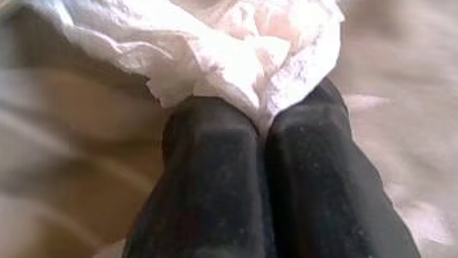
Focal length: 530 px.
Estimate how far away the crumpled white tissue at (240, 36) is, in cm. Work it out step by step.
Actual size ≈ 4.9 cm
Opposite edges: (68, 39), (340, 35)
Apparent size = √((340 − 68)² + (39 − 35)²) = 272 px
Distance = focal length × actual size ÷ apparent size = 530 × 4.9 ÷ 272 = 9.5 cm
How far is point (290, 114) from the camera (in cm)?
8.6
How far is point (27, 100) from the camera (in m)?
0.098
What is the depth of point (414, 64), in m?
0.099
